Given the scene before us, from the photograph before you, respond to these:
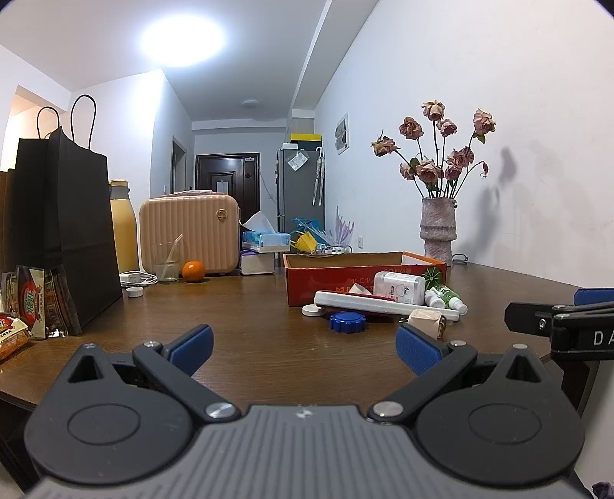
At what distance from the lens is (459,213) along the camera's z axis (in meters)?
1.071

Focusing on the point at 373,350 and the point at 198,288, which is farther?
the point at 198,288

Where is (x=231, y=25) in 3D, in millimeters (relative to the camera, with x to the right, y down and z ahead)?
(-673, -2098, 1917)

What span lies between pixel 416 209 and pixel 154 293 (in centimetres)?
131.8

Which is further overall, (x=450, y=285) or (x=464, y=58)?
(x=464, y=58)

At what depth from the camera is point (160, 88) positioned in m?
2.538

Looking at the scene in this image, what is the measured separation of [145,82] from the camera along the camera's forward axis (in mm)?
2448

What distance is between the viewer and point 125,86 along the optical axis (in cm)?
239.7

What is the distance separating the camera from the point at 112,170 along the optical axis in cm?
248.5

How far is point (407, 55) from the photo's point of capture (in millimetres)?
1273

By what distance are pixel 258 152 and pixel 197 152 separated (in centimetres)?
111.6

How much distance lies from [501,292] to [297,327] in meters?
0.478

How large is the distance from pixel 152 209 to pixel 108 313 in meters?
0.387

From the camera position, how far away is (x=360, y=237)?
2303 millimetres

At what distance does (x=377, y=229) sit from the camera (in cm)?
198.4

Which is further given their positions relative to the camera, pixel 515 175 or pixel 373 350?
pixel 515 175

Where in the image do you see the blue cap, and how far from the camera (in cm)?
[347,321], 38.9 cm

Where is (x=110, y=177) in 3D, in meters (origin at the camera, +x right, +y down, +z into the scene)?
(-2.112, -0.853, 2.486)
